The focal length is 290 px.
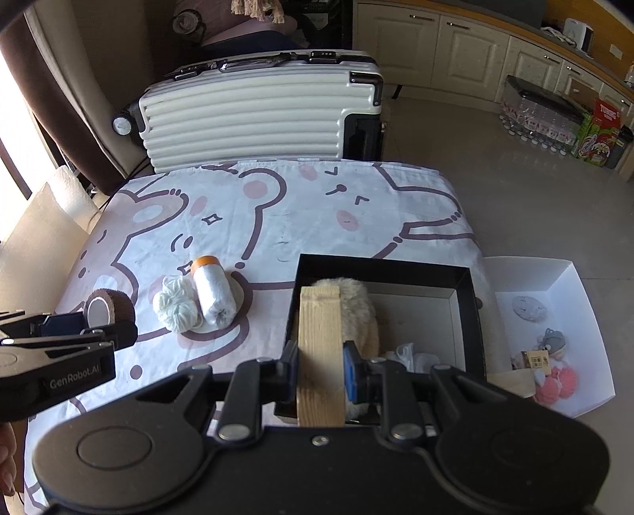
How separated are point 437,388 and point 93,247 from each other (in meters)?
0.58

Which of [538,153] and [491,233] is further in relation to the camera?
[538,153]

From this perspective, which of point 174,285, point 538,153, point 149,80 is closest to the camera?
point 174,285

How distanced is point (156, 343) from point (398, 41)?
1.40 m

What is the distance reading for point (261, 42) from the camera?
526 millimetres

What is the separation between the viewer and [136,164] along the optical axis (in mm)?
558

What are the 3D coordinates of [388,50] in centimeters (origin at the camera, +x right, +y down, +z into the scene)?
(30.1, -95.4, 103.9)

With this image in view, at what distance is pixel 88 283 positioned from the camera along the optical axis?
364 millimetres

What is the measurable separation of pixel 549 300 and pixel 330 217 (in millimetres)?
527

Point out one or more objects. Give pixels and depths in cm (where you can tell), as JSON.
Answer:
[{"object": "orange cap", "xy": [205, 262], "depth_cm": 35.1}, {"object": "fluffy cream underside", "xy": [357, 309], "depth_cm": 27.8}, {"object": "wooden brush", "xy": [319, 348], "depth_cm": 11.7}, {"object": "white tray", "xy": [570, 285]}, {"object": "black box", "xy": [380, 269], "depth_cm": 32.6}, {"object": "cream suitcase", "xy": [258, 115], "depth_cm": 46.8}]

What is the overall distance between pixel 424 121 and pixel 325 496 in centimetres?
128.1

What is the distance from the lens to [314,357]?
0.12 m

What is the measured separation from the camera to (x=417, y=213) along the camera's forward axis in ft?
1.49

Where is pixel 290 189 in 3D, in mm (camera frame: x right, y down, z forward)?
(-57, -121, 492)

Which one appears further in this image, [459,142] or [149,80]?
[459,142]

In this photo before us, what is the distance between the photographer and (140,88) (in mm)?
536

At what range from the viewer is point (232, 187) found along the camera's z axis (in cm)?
49.9

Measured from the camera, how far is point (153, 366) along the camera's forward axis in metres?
0.29
